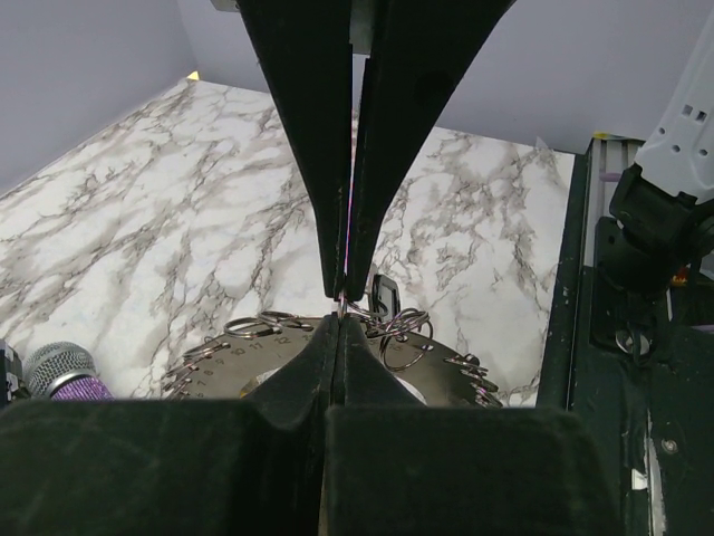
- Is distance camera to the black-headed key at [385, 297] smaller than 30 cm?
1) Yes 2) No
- 1
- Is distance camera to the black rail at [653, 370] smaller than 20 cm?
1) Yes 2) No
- 2
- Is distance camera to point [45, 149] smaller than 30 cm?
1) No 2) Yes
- 1
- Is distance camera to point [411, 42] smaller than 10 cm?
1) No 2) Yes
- 2
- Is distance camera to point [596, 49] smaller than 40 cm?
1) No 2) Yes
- 1
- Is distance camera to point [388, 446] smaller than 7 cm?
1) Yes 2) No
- 1
